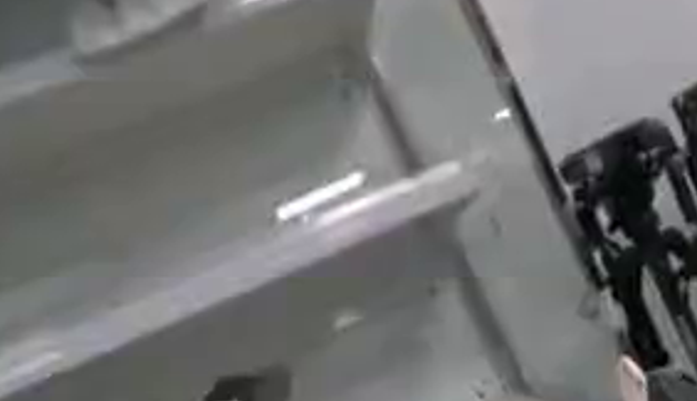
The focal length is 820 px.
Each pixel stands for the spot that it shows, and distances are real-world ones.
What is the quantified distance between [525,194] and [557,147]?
718 mm

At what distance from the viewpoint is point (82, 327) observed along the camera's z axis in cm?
100.8

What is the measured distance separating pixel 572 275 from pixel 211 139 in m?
0.703

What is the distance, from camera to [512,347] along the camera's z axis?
52.80 inches

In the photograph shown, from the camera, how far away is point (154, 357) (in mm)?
1335

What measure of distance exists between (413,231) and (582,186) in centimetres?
29.8

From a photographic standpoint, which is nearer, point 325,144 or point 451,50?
point 451,50

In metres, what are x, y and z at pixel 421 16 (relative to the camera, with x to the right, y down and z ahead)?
(0.104, -0.260, 1.142)

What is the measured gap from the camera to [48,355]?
993 millimetres

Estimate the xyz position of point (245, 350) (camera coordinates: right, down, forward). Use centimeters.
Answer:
(-16.5, 24.4, 135.7)

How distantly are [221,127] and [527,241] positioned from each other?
0.610 m

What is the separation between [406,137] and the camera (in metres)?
1.466

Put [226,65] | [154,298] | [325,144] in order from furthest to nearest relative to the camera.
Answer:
[325,144]
[226,65]
[154,298]

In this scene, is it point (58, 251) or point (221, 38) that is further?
point (58, 251)

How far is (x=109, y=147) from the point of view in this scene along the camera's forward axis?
1.406 m

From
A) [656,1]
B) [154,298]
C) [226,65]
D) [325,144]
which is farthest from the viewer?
[656,1]

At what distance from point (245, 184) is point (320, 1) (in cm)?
39.0

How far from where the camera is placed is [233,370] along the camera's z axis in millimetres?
1346

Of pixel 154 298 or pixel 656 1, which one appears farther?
pixel 656 1

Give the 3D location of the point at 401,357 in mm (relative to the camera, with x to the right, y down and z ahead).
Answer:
(92, 265, 1386)

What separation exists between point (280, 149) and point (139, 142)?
0.238 metres

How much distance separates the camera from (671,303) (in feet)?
3.935

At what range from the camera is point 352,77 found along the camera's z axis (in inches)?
58.52
